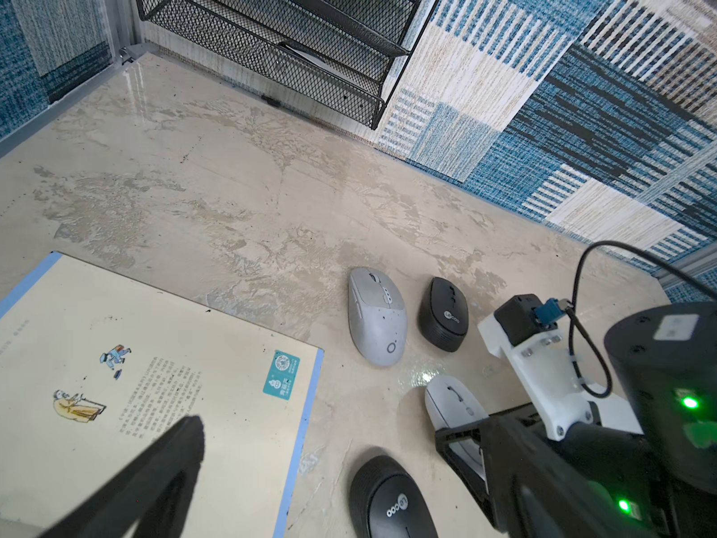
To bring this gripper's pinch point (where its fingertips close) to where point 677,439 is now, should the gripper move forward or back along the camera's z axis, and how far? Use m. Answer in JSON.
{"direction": "forward", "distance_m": 0.032}

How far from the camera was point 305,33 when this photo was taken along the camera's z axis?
453 mm

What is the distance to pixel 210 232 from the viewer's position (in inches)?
13.07

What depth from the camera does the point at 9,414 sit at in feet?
0.650

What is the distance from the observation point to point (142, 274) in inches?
11.05

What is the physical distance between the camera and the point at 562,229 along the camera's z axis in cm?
66.7

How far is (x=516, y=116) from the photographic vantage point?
516 millimetres

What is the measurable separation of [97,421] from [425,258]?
386mm

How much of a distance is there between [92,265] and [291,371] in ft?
0.659

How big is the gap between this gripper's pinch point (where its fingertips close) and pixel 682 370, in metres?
0.138

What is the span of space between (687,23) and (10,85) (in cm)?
86.4

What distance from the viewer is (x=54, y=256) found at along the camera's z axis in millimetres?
255

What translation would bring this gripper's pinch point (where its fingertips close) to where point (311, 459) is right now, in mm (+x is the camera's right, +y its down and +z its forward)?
(-38, 102, 160)

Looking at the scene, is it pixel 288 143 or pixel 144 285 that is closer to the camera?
pixel 144 285

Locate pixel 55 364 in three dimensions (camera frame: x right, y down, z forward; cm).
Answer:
(-22.6, 6.6, 22.0)

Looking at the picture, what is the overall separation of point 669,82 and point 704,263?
16.71 inches

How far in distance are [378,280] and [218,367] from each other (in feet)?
0.602

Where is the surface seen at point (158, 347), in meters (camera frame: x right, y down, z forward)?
(-0.169, 0.062, 0.252)

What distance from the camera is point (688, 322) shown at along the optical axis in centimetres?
14.7

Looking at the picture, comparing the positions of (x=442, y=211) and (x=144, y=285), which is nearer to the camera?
(x=144, y=285)

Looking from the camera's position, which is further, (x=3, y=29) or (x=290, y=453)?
(x=3, y=29)

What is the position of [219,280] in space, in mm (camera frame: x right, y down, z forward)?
(-144, 11, 307)

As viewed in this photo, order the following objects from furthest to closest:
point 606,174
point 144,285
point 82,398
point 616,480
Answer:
point 606,174
point 144,285
point 82,398
point 616,480

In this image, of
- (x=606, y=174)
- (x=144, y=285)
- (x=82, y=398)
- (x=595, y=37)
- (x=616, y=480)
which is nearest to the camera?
(x=616, y=480)

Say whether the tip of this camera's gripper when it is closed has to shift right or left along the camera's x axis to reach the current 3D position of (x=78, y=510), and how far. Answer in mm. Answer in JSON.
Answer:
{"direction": "left", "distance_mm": 55}

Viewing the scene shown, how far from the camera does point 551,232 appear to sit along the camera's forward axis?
0.622 meters

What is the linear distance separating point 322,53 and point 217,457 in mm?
518
